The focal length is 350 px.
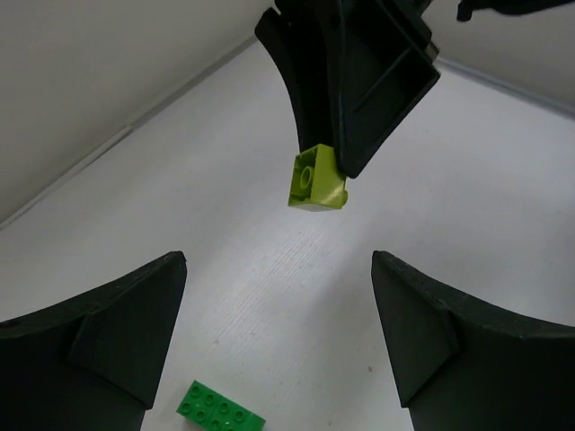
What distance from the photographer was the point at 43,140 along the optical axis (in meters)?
0.492

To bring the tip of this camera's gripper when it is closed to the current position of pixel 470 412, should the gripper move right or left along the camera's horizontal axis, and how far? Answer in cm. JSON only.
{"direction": "right", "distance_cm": 4.3}

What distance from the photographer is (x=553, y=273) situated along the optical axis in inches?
17.85

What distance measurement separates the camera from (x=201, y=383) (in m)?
0.343

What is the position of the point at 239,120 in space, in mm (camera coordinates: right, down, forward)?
(-85, -168, 593)

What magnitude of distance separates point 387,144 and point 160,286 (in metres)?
0.514

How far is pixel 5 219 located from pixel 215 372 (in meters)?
0.375

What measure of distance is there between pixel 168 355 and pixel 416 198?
0.388 metres

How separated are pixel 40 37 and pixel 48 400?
511 millimetres

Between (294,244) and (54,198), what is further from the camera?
(54,198)

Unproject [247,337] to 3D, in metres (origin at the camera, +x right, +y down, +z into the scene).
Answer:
(-0.049, 0.134, 0.403)

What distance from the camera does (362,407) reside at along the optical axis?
1.203 feet

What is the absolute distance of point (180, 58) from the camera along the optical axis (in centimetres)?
62.4

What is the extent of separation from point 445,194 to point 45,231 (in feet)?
1.856

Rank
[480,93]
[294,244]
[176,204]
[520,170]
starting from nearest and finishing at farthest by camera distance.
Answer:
[294,244] → [176,204] → [520,170] → [480,93]

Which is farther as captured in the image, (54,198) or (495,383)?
(54,198)

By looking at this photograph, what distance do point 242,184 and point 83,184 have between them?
0.234 meters

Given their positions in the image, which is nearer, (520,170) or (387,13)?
(387,13)

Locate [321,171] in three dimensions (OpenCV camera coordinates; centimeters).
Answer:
(1.7, -2.6, 18.8)

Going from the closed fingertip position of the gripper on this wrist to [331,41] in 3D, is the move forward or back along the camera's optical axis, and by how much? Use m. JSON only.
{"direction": "forward", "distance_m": 0.039}

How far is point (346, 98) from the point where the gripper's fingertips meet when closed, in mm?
99

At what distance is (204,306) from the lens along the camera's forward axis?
1.379 ft

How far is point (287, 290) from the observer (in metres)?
0.434

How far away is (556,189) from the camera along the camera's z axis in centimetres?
53.0

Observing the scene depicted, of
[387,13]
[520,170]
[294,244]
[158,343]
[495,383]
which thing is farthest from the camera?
[520,170]

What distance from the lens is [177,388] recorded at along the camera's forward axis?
37.2 cm

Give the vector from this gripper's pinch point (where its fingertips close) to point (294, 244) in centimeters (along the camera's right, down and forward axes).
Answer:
(1.1, 1.6, 31.8)
